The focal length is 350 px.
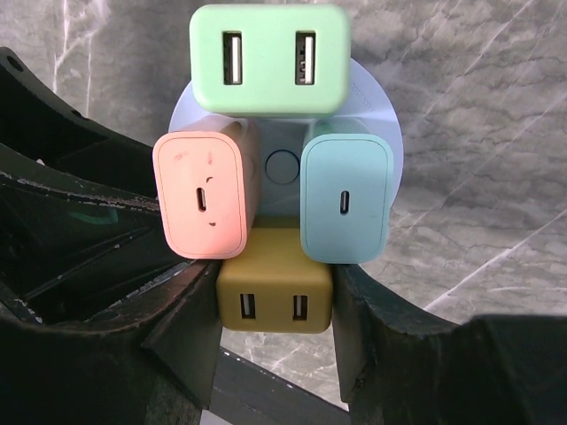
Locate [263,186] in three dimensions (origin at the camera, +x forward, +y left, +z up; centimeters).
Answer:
(15.1, 1.2, 1.1)

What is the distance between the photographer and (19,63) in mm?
161

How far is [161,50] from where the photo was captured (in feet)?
0.639

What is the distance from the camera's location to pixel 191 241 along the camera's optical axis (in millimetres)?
115

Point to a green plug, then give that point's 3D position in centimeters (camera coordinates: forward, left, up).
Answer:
(269, 57), at (8.7, 0.5, 3.8)

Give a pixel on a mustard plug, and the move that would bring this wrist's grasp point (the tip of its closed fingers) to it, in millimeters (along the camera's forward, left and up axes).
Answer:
(275, 279), offset (-36, 0, -4)

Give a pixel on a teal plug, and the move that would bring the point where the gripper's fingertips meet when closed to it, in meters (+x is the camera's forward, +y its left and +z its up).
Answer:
(346, 199), offset (-0.042, -0.023, 0.022)

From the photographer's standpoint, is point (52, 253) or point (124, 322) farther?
point (52, 253)

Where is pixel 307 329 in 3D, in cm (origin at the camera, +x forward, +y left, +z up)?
(12.0, -0.6, -4.1)

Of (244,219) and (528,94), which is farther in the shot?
(528,94)

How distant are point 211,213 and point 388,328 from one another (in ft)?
0.221

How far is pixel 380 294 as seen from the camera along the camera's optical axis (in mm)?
92

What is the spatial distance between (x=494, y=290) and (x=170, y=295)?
16.8cm

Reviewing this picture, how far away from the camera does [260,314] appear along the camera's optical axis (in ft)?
0.390

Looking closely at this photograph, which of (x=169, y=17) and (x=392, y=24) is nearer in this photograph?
(x=392, y=24)

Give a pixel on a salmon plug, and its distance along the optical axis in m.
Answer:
[203,199], 0.112 m

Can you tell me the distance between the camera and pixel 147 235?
0.138m

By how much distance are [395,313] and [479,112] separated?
4.34 inches

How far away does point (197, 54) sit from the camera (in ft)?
0.287

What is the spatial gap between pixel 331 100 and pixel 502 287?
150 millimetres

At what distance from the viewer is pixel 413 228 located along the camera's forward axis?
185mm
